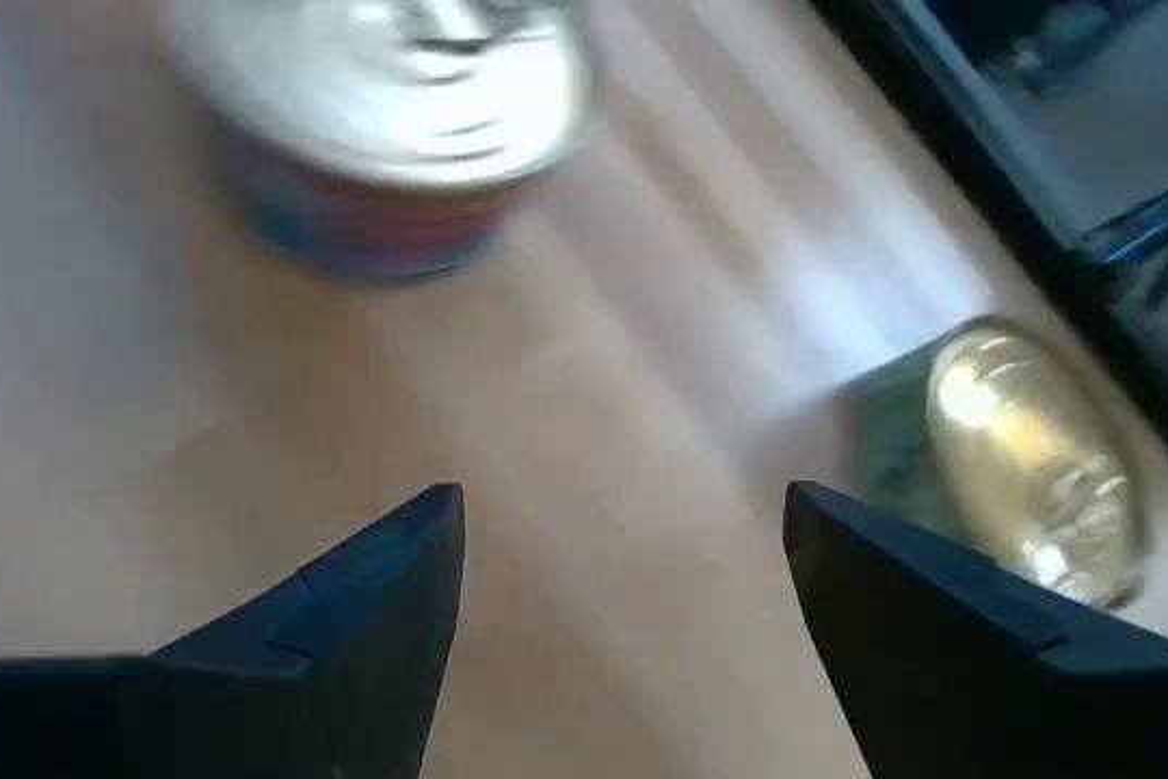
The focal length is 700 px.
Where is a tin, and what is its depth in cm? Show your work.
Position in the image: (991, 457)
Edges: (866, 375), (1142, 511)
Size in pixels = √((1142 − 866)² + (511 − 375)²) = 308 px
True size ≈ 9.0 cm
Distance = focal length × true size ÷ size in pixels = 700 × 9.0 ÷ 308 = 20.5 cm
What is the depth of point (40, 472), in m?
0.125
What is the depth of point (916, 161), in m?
0.293
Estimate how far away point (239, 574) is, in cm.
13.3
